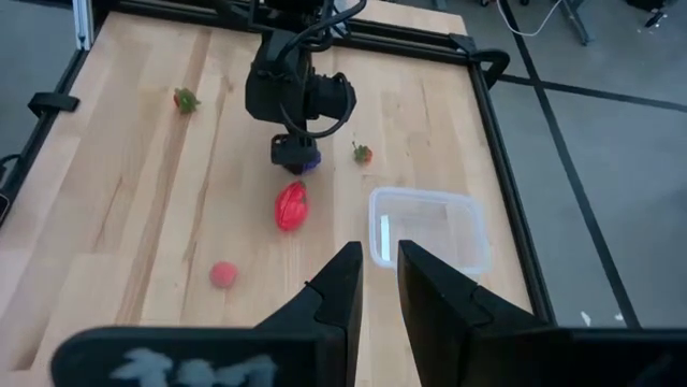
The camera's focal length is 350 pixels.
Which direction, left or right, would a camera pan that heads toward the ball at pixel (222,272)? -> Left.
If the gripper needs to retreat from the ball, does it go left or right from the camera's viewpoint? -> Right.
